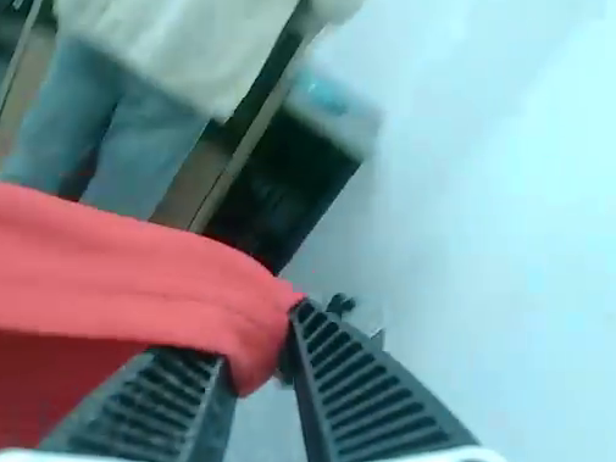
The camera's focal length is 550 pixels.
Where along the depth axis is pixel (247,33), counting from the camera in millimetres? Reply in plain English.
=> Approximately 950 mm.
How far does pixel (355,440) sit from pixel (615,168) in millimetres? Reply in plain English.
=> Approximately 1037 mm.
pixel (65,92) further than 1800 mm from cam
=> No.
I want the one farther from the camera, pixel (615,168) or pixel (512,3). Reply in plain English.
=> Farther: pixel (512,3)
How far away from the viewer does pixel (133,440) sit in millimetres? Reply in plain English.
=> That's 85 mm.
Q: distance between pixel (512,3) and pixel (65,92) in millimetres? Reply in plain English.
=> It's about 1062 mm.
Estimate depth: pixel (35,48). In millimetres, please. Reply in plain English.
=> Pixel (35,48) sits about 1169 mm away.
